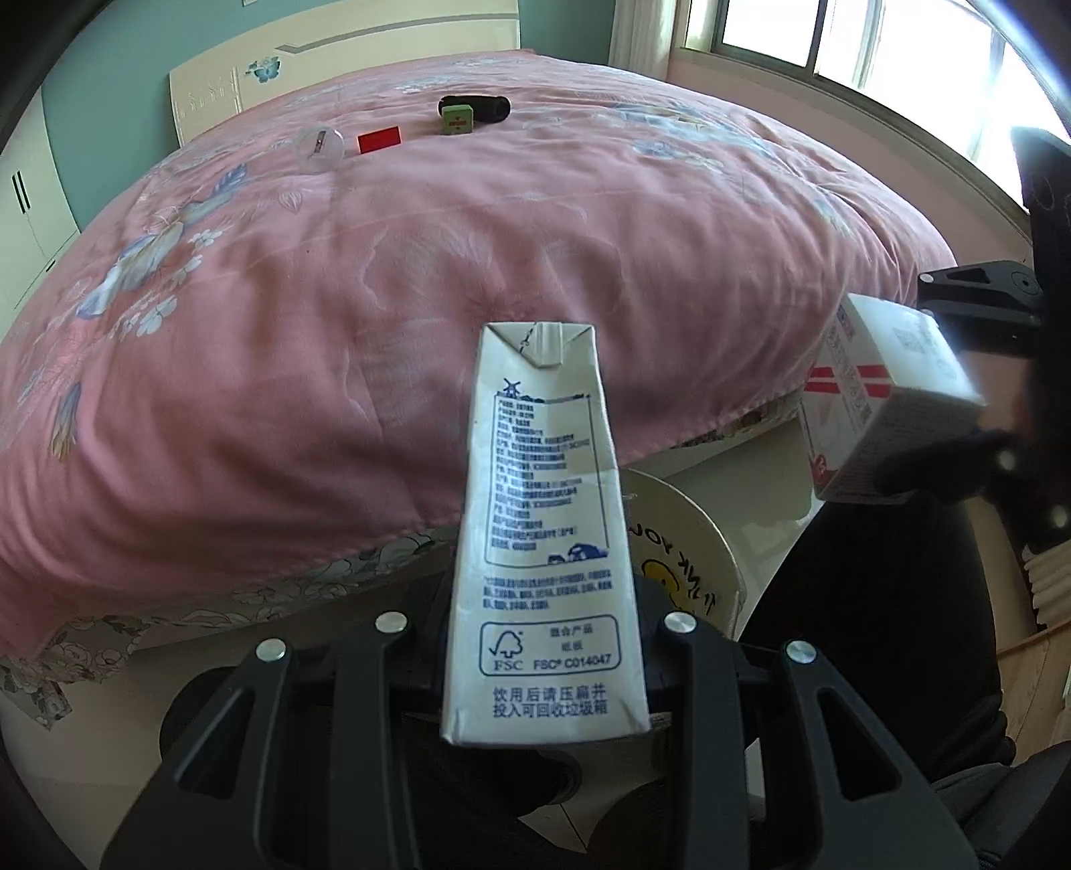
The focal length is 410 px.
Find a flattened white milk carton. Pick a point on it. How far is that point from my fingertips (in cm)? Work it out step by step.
Where the fingertips would meet: at (539, 551), depth ≈ 13.1 cm
Flattened white milk carton: at (543, 529), depth ≈ 8.7 cm
Forward = object depth − fingertip depth = 8.7 − 13.1 = -4.4 cm
Right of the fingertips ≈ 0.1 cm
Down from the fingertips ≈ -1.6 cm
Straight-line distance = √(forward² + right² + down²) = √((-4.4)² + 0.1² + (-1.6)²) = 4.7 cm
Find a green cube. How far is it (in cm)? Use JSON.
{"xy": [457, 119], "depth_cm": 31.1}
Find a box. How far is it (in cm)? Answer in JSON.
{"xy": [884, 409], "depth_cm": 7.8}
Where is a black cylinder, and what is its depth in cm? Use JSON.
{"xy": [489, 108], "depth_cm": 32.3}
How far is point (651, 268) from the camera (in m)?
0.211
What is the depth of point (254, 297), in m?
0.160
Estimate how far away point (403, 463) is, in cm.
20.4
